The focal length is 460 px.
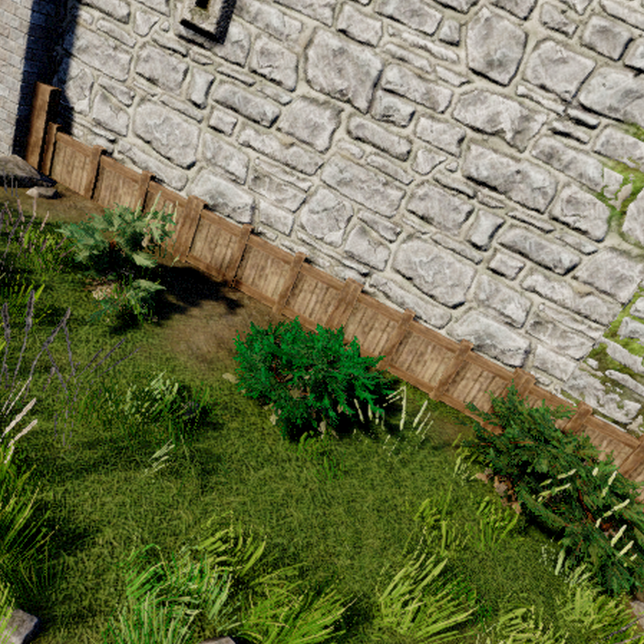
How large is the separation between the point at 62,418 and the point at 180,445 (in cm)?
112

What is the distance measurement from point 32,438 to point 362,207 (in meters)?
5.01

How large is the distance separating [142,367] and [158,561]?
2.36 metres

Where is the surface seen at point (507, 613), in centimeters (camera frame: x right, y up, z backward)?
(188, -290, -474)

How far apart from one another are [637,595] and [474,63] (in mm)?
7067

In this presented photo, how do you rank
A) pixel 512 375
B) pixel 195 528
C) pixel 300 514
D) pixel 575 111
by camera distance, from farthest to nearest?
pixel 512 375 > pixel 575 111 > pixel 300 514 > pixel 195 528

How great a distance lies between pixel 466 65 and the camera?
5.85 m

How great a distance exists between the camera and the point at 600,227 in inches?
237

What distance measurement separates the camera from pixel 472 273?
269 inches

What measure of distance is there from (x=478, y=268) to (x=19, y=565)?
6.08 meters

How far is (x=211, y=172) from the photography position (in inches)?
302

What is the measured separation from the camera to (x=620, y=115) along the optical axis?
5465mm

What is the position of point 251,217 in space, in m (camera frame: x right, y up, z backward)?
(-1.16, 1.80, -7.73)

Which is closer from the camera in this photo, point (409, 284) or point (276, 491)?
point (276, 491)

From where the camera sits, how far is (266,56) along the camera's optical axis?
264 inches

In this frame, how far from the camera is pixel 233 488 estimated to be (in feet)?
15.7

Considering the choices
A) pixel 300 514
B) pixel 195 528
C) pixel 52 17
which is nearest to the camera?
pixel 195 528

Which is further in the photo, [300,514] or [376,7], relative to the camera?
[376,7]

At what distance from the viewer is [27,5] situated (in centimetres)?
715

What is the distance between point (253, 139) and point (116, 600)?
6.14 meters

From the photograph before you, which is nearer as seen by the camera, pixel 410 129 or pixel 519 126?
pixel 519 126

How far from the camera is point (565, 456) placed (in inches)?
211

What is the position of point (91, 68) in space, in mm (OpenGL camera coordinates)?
(-3860, 4305, -7730)
